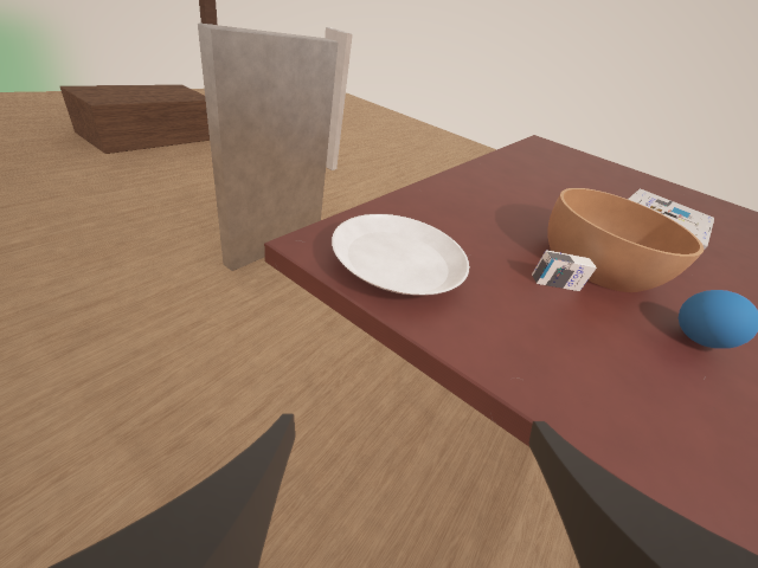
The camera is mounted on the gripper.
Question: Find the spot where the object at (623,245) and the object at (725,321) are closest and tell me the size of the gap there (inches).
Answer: 1.3

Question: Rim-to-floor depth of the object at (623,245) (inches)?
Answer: 2.9

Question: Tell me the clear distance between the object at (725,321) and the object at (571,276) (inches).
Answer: 4.0

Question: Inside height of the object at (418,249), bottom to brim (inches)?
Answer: 0.6

